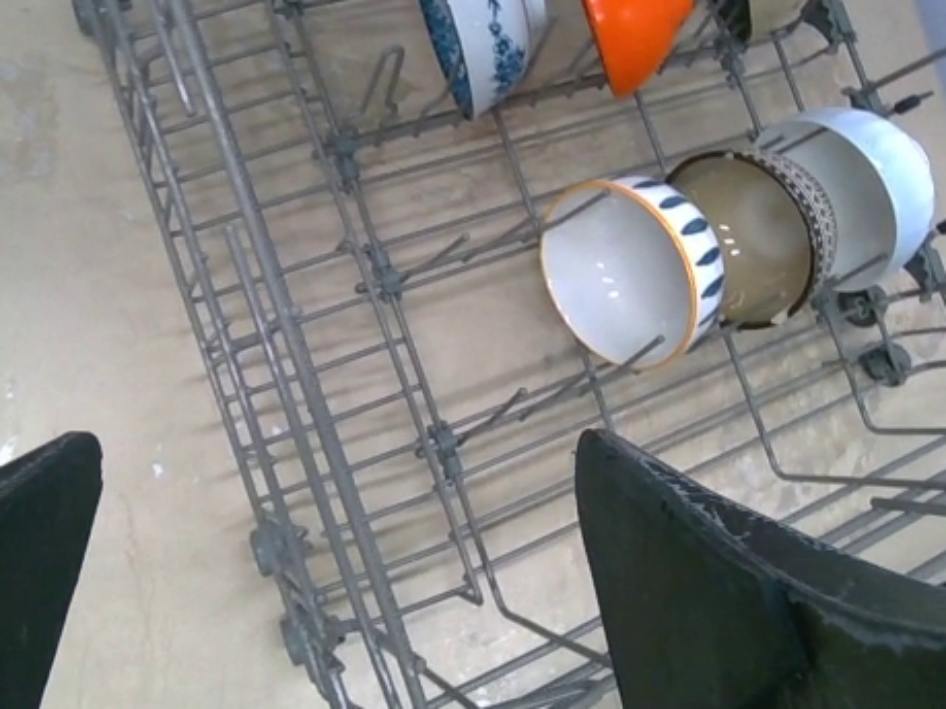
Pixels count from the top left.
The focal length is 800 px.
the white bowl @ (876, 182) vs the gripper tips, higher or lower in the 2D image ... Higher
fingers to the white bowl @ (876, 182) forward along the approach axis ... 28.6 cm
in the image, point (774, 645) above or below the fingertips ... Below
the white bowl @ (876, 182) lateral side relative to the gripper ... Right
